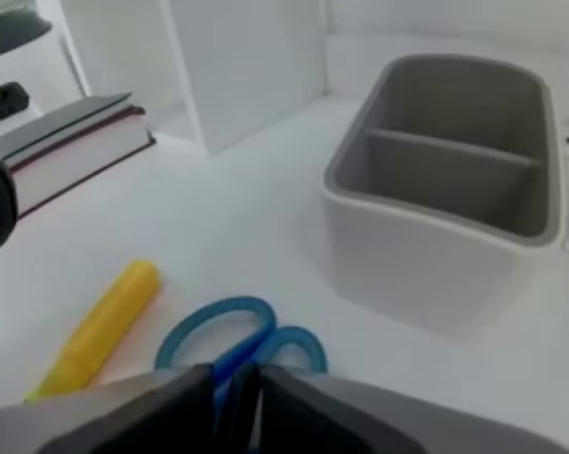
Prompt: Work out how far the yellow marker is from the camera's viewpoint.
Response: I'd estimate 12.8cm.

